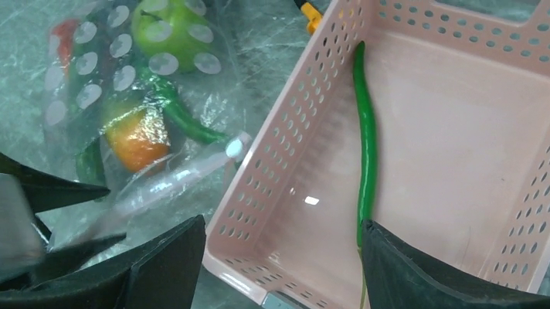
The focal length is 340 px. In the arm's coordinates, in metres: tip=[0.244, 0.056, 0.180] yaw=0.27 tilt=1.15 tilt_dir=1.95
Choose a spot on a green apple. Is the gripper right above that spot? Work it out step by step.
Green apple: pixel (162, 27)
Spot straight below the gripper: (331, 251)
Gap right in the picture ~ -0.145 m
Gap up in the picture ~ 0.206 m
Picture right, in the arm's axes = (cos(yaw), sin(yaw)) = (cos(0.27), sin(0.27)) = (0.964, 0.267)
Picture up, in the arm's axes = (-sin(yaw), cos(yaw)) = (-0.267, 0.964)
Move = gap right * picture right + gap up * picture up = -0.145 * (0.964, 0.267) + 0.206 * (-0.267, 0.964) = (-0.195, 0.160) m
Goal = tip + move = (0.244, 0.056) + (-0.195, 0.160) = (0.049, 0.216) m
Length of the move = sqrt((-0.195)**2 + 0.160**2) = 0.252 m
Lined up (within 0.02 m)? 0.252 >= 0.02, so no
